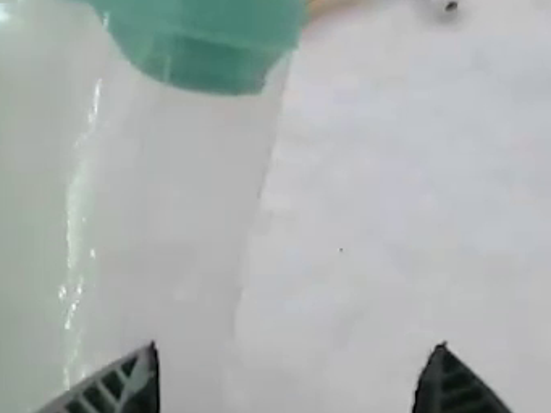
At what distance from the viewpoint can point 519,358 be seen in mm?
210

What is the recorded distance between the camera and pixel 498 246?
0.23 metres

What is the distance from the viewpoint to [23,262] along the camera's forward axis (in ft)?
0.67

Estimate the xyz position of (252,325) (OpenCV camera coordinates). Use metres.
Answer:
(-0.007, 0.040, 0.242)

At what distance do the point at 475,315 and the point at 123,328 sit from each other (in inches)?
4.11

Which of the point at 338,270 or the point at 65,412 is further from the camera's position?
the point at 338,270

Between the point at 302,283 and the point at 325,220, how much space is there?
0.02m

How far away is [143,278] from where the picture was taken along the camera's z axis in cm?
25.5

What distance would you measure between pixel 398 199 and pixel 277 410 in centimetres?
8.0

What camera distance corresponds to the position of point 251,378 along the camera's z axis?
234mm

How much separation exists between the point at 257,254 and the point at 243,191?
32 mm

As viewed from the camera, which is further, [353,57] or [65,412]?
[353,57]

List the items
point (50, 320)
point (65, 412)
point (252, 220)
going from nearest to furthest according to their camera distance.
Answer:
point (65, 412), point (50, 320), point (252, 220)

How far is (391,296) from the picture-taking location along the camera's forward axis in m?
0.23

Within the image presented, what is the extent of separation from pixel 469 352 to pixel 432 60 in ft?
0.36

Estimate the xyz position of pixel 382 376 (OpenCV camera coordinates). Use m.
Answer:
(0.032, 0.051, 0.220)

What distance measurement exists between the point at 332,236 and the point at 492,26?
9.7cm

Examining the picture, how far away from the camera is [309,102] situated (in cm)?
28.1

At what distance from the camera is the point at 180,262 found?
269 mm

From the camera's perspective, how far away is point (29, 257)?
0.665 ft

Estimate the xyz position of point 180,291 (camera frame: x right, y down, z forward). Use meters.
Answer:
(-0.035, 0.031, 0.264)

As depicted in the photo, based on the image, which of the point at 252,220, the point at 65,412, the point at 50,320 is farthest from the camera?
the point at 252,220

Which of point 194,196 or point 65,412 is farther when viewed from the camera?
point 194,196
